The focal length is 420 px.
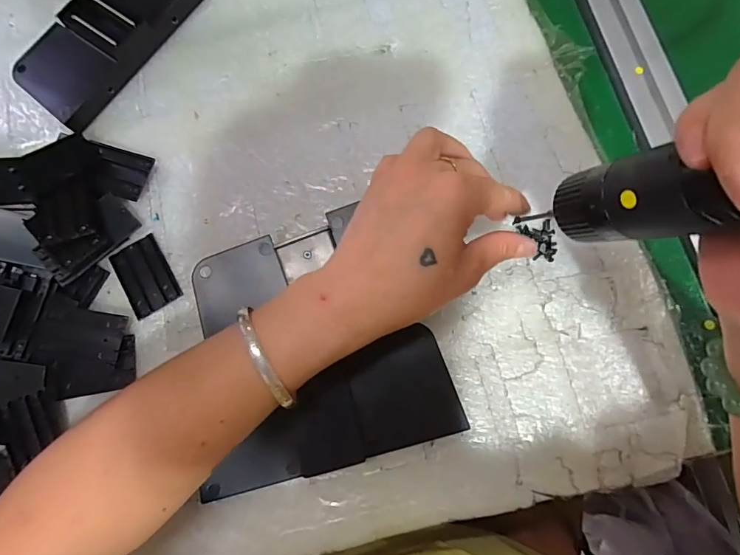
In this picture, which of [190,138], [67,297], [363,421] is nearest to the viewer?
[363,421]

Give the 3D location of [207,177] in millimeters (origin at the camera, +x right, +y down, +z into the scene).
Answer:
(-127, -78, 318)

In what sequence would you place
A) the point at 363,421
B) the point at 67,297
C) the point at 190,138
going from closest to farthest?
the point at 363,421, the point at 67,297, the point at 190,138

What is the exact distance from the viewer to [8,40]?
337 millimetres

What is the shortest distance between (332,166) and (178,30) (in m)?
0.183

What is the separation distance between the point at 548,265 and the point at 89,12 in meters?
0.403

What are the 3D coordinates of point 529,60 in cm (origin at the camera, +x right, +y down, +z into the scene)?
(12.6, -17.4, 33.2)

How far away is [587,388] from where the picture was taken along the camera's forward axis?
28.7cm

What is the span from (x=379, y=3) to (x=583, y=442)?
0.364 meters

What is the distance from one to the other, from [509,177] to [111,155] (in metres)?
0.303

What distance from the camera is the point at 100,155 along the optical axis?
0.306 metres

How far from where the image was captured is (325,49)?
0.337 m

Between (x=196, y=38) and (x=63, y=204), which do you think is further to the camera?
(x=196, y=38)

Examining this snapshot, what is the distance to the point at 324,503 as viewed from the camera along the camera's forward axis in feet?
0.905

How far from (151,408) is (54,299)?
156mm

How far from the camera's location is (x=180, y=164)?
1.044 ft

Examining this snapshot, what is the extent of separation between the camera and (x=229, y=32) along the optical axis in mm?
338

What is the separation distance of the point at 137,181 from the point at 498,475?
0.325 metres

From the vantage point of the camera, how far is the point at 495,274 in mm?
302

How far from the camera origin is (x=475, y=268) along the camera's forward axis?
0.220 m

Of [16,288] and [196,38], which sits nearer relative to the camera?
[16,288]

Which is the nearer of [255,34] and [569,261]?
[569,261]

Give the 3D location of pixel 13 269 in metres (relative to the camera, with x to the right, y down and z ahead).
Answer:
(-0.252, -0.006, 0.288)
